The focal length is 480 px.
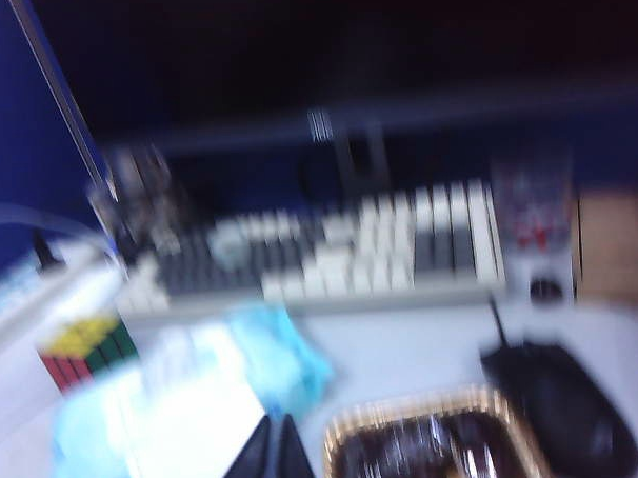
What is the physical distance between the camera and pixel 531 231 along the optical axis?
523 mm

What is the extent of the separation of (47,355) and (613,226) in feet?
1.89

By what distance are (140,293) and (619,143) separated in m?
0.58

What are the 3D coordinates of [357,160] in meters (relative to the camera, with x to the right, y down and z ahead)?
(0.049, -0.100, 0.607)

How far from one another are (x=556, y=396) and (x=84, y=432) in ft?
1.14

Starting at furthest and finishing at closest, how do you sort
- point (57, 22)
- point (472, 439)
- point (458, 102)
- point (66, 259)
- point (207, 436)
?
1. point (66, 259)
2. point (57, 22)
3. point (458, 102)
4. point (207, 436)
5. point (472, 439)

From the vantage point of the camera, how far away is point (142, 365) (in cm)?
41.0

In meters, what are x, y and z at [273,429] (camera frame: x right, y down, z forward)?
(-0.009, 0.035, 0.090)

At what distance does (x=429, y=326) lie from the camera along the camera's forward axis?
462 mm

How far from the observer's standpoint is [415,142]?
23.69 inches

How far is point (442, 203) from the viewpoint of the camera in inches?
21.67

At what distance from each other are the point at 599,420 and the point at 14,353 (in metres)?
0.61

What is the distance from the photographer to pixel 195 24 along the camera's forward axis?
471mm

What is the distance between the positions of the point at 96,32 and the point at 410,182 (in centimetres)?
40.3

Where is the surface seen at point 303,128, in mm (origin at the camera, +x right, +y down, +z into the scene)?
(-16, -112, 487)

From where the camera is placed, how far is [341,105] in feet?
1.51

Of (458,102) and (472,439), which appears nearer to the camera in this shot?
(472,439)

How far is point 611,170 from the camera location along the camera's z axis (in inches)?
21.87

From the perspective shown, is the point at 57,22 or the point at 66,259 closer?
the point at 57,22

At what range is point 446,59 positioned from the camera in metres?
0.41

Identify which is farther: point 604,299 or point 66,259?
point 66,259

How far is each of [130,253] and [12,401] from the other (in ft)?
0.83

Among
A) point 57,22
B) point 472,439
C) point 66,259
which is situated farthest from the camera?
point 66,259
